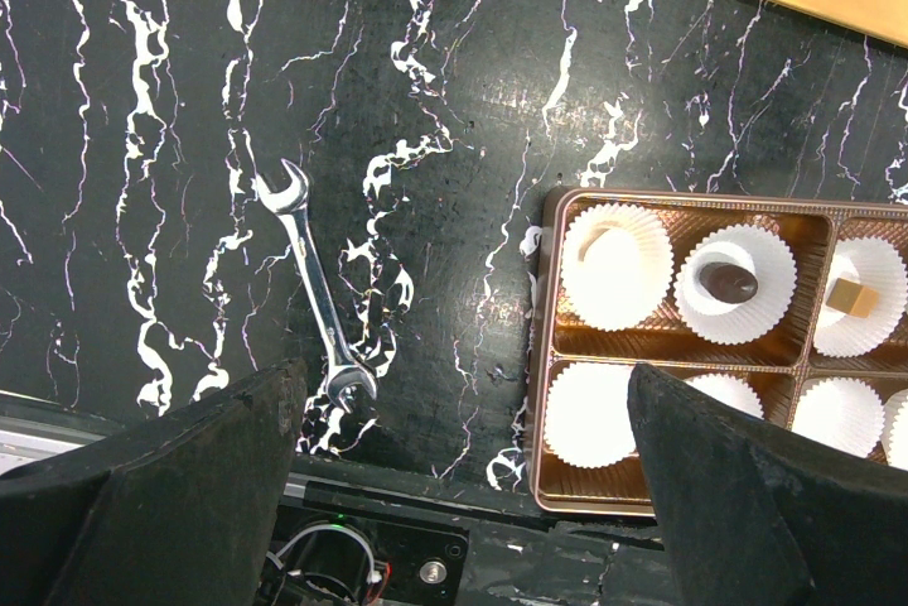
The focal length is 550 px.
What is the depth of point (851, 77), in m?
0.334
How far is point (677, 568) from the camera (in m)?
0.114
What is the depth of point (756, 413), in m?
0.356
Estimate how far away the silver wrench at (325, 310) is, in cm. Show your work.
Real span ≈ 13.9 cm
Edge pixels: (283, 190), (352, 385)
Span in pixels = √((352 − 283)² + (385 − 190)²) = 207 px
Distance = focal length × real span / span in pixels = 550 × 13.9 / 207 = 36.9 cm
